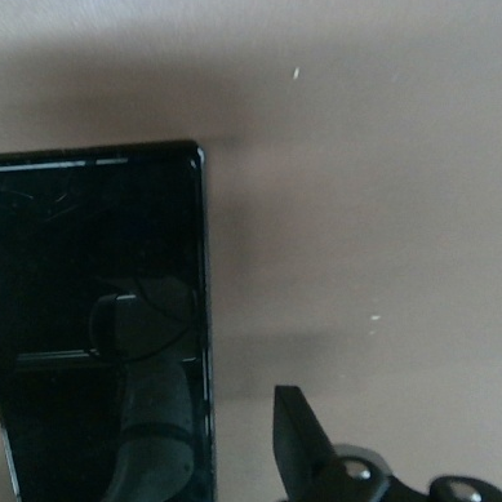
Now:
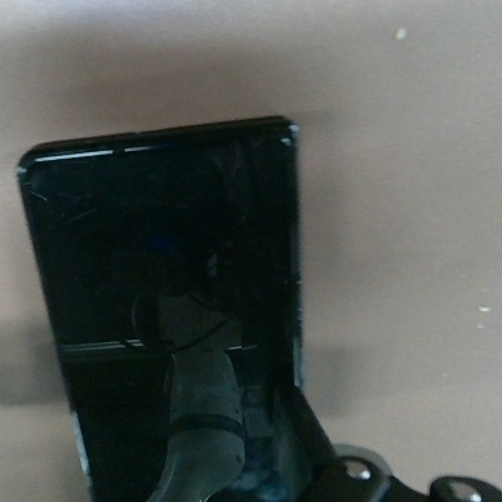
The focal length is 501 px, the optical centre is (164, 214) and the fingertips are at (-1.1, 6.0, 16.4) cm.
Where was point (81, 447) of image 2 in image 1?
[12, 455]
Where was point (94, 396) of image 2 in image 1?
[27, 404]
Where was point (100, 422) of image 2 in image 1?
[32, 430]
